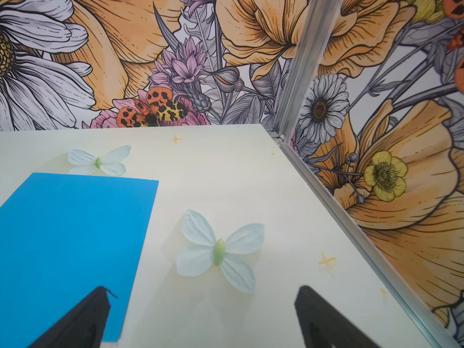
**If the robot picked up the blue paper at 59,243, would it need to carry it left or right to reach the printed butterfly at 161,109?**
right

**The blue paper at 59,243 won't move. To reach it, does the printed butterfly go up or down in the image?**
down

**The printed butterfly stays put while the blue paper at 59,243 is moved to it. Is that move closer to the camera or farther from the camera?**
farther

